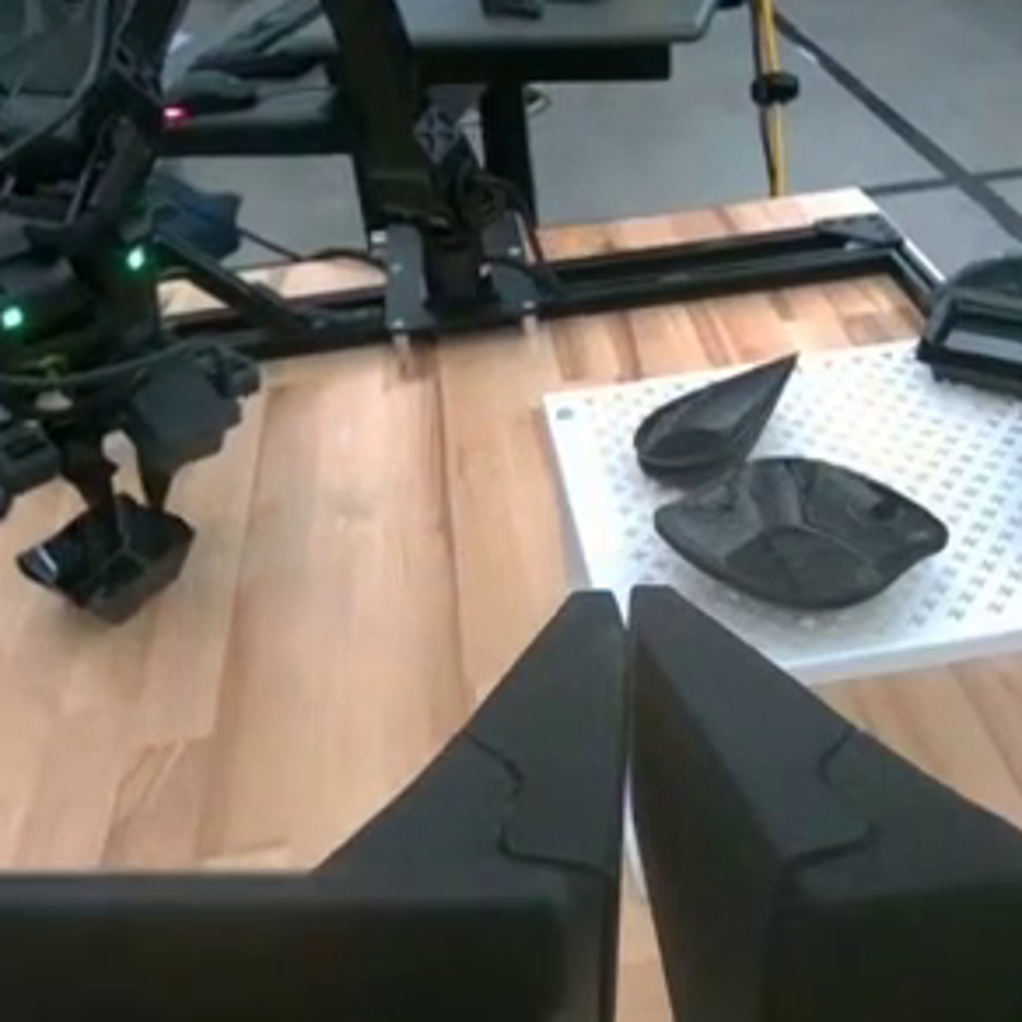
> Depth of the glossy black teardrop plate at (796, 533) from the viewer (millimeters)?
444 millimeters
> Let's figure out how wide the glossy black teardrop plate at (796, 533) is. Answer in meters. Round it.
0.09 meters
